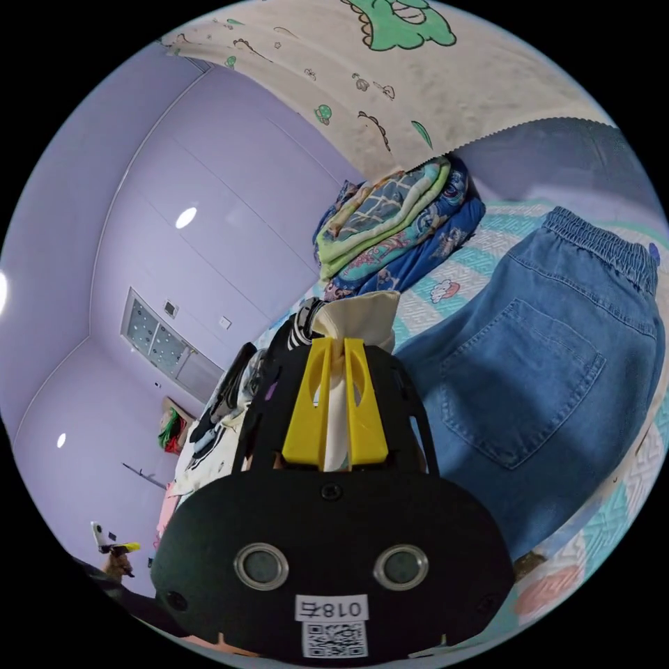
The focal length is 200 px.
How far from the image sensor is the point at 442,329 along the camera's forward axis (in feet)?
0.827

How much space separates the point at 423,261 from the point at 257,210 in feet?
4.293

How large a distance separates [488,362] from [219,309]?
1907 mm

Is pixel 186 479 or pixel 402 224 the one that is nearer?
pixel 402 224

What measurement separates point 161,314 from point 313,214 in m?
1.840

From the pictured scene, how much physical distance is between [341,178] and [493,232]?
1193mm

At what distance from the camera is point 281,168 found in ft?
3.463

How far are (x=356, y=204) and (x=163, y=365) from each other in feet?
9.242

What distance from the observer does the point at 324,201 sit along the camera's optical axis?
1.199 metres

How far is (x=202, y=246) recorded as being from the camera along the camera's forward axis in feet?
4.295

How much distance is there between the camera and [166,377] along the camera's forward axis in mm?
2095

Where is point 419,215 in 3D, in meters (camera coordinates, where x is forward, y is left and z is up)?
(0.452, -0.241, 0.347)

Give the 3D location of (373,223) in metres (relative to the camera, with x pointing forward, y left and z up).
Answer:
(0.502, -0.117, 0.337)

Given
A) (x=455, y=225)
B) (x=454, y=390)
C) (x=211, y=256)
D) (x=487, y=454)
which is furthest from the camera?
(x=211, y=256)

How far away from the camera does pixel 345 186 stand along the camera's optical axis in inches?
41.32

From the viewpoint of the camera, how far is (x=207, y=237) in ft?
4.183

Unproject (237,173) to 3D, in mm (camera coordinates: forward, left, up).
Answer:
(1041, 707, 1239)

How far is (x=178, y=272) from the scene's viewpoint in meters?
1.406

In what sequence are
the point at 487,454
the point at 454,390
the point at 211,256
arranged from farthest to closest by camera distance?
the point at 211,256 > the point at 454,390 > the point at 487,454

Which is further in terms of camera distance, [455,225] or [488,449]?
[455,225]

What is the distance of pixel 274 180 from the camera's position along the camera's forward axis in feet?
3.604

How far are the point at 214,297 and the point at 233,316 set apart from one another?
24.8cm

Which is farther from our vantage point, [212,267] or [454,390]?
[212,267]
